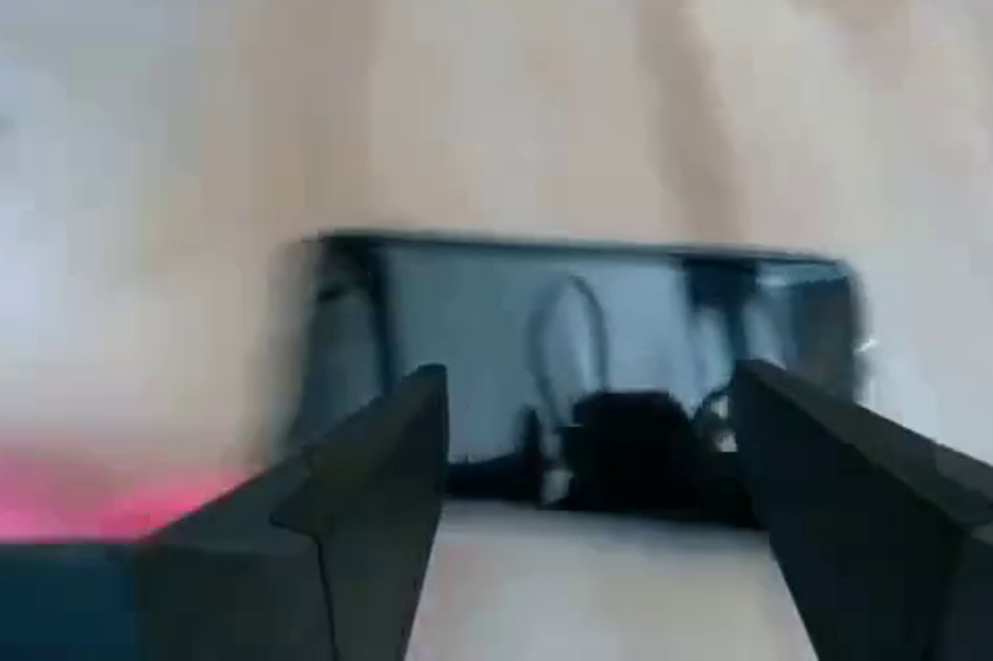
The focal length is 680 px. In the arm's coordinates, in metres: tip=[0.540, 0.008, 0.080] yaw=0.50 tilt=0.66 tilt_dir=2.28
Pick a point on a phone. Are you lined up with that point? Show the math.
Phone: pixel (578, 379)
Where the gripper would land if lowered vertically: (618, 431)
Offset right in the image ≈ -0.010 m
Offset up in the image ≈ 0.013 m
Image right, in the arm's axes = (cos(yaw), sin(yaw)) = (cos(0.50), sin(0.50)) = (0.878, 0.479)
Image up, in the arm's axes = (-sin(yaw), cos(yaw)) = (-0.479, 0.878)
Move = offset right × image right + offset up × image up = -0.010 × (0.878, 0.479) + 0.013 × (-0.479, 0.878) = (-0.015, 0.007) m
Target = tip + move = (0.540, 0.008) + (-0.015, 0.007) = (0.525, 0.015) m
Distance to move = √((-0.015)² + 0.007²) = 0.017 m
Lined up (within 0.02 m)? 0.017 < 0.02, so yes
